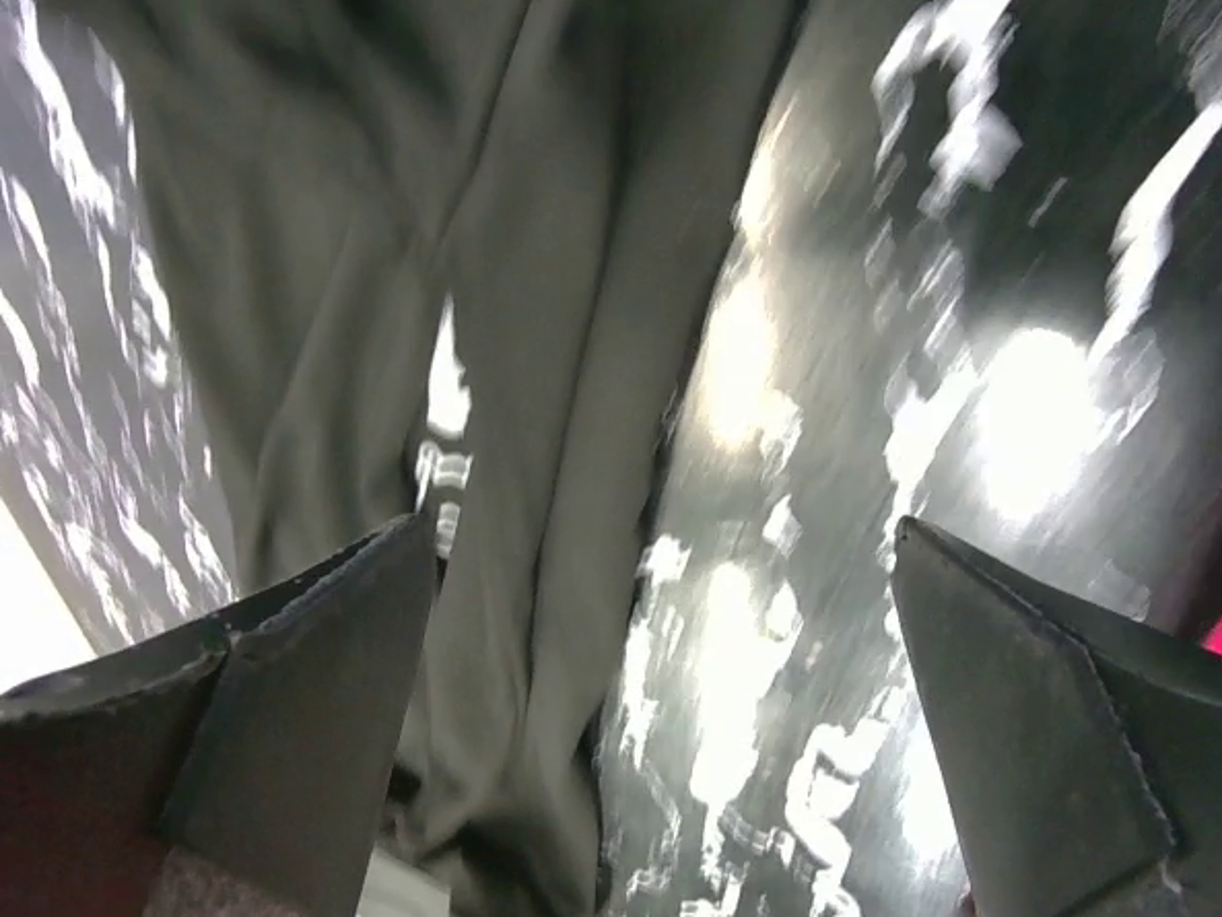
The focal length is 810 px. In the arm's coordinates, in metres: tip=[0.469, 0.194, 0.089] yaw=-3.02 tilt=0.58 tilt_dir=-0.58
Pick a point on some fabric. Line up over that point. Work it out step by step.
Fabric: at (392, 118)
Where the gripper would land: (794, 377)
Gap right in the picture ≈ -0.100 m
Gap up in the picture ≈ 0.061 m
Picture right, in the arm's axes = (cos(yaw), sin(yaw)) = (cos(-3.02), sin(-3.02)) = (-0.993, -0.121)
Picture up, in the arm's axes = (-sin(yaw), cos(yaw)) = (0.121, -0.993)
Move = gap right × picture right + gap up × picture up = -0.100 × (-0.993, -0.121) + 0.061 × (0.121, -0.993) = (0.107, -0.048) m
Goal = tip + move = (0.469, 0.194) + (0.107, -0.048) = (0.576, 0.146) m
Length of the move = √(0.107² + (-0.048)²) = 0.117 m
Lined up already (within 0.02 m)? 0.117 ≥ 0.02, so no
